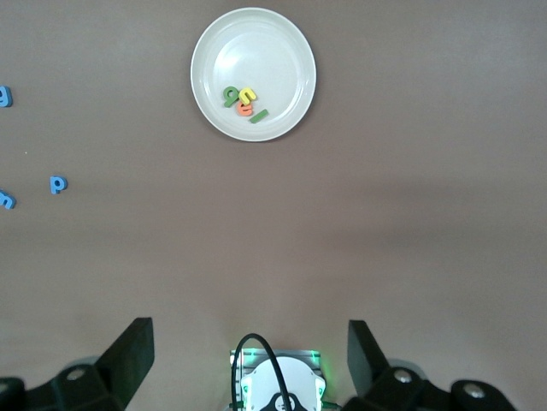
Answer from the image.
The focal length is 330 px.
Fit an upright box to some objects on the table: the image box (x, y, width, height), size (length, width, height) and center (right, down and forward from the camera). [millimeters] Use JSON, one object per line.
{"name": "white plate", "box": [191, 8, 125, 133], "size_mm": [194, 193, 20], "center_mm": [-32, -206, 536]}

